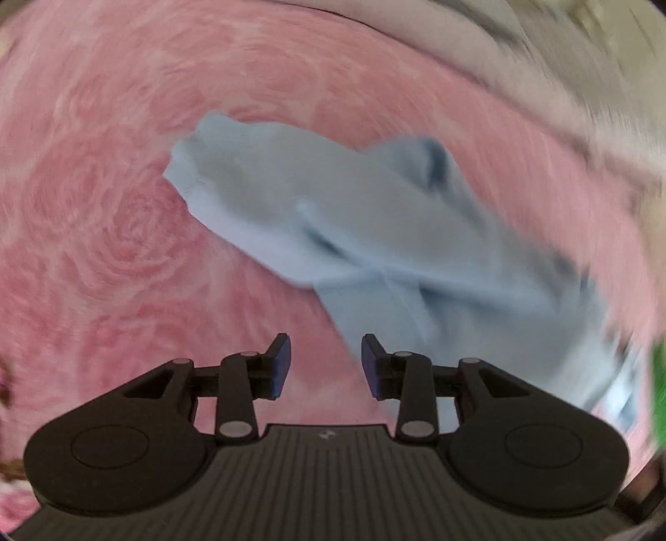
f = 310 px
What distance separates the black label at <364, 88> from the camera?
Black label not found.
Which has more distance from the camera: the spot at <553, 102> or the spot at <221, 333>?
The spot at <553, 102>.
Point to a pink blanket, then give the depth in centimeters.
<104, 215>, 20.0 cm
Tell me the distance between the camera and the spot at <306, 381>.
21.1 cm.
